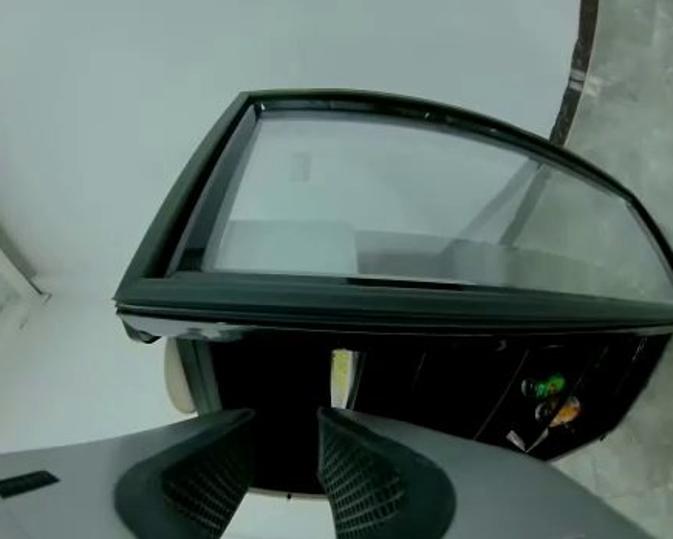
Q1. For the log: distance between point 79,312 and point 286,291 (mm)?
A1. 1591 millimetres

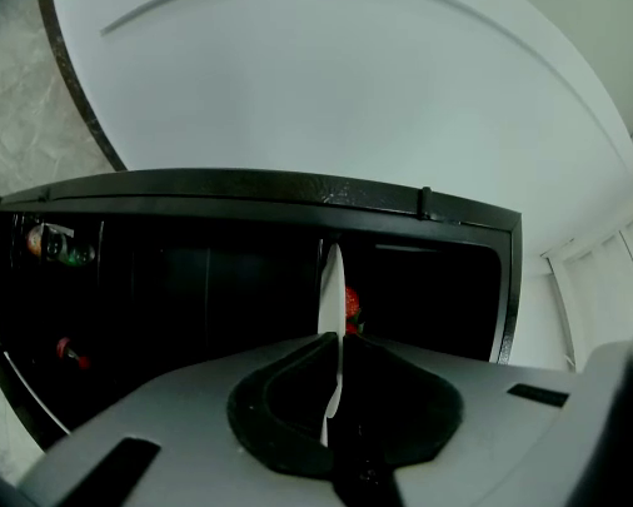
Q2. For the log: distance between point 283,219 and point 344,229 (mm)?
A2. 36 millimetres

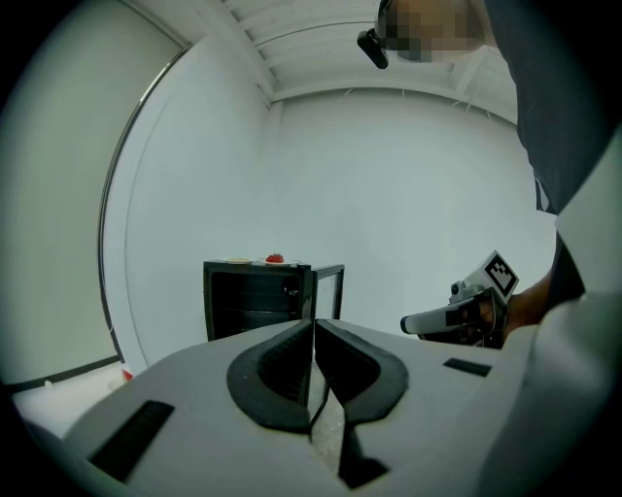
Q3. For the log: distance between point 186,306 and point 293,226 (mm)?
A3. 958 millimetres

